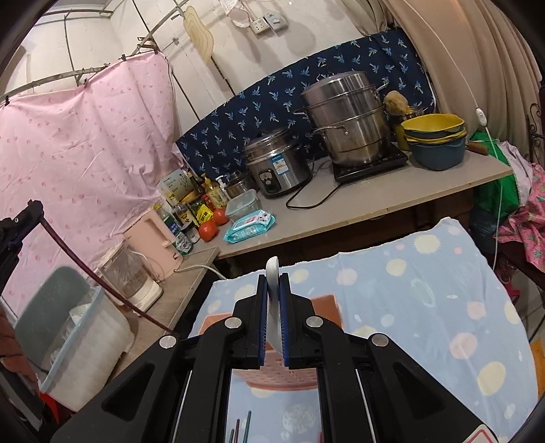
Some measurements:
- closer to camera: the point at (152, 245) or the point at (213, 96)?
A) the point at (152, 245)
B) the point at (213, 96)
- A
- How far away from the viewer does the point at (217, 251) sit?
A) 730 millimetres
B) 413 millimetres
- A
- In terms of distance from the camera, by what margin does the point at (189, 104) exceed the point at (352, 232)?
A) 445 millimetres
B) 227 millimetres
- A
